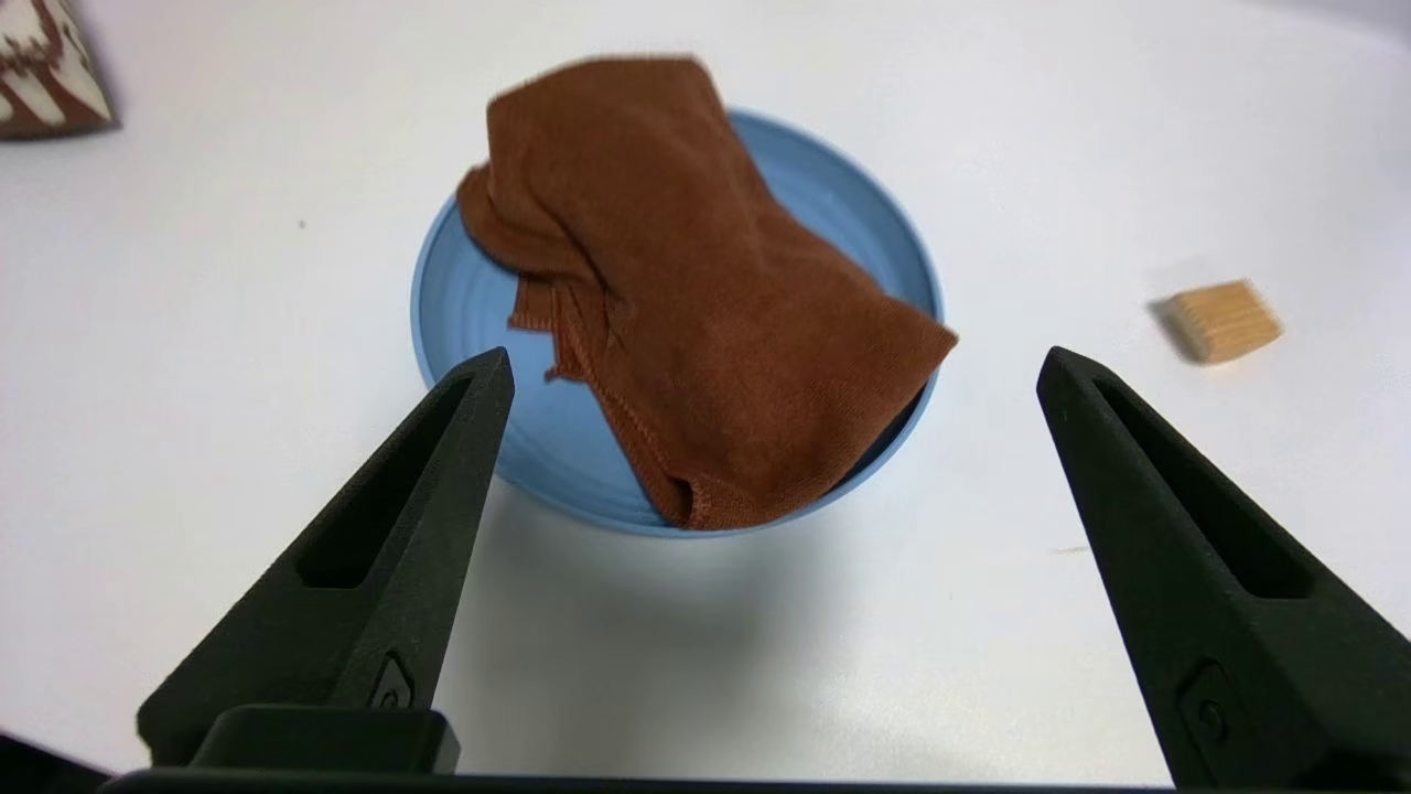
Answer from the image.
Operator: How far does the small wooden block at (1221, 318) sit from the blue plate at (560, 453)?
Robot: 27.7cm
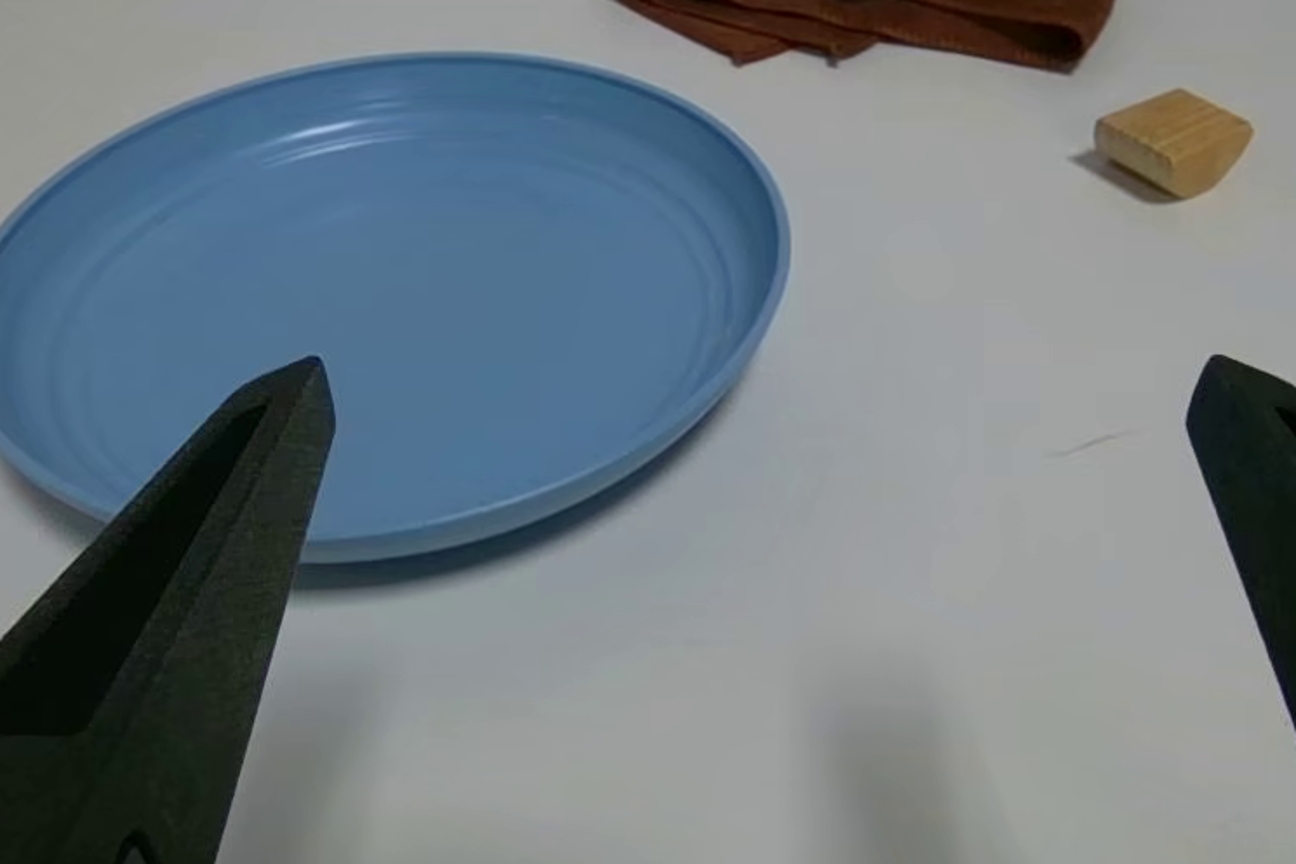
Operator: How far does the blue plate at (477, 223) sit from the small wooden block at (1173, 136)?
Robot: 20.5cm
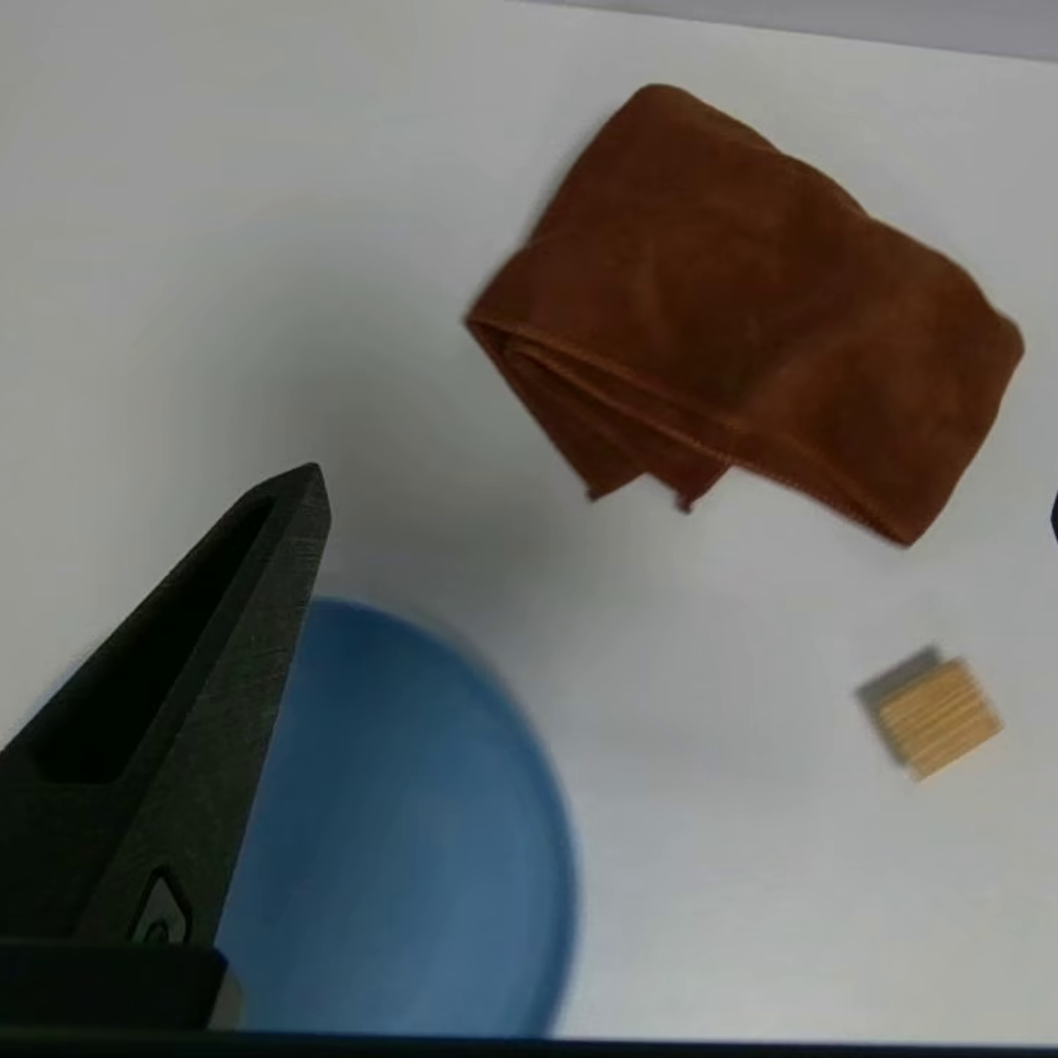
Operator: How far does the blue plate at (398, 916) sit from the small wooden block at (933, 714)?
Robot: 19.8cm
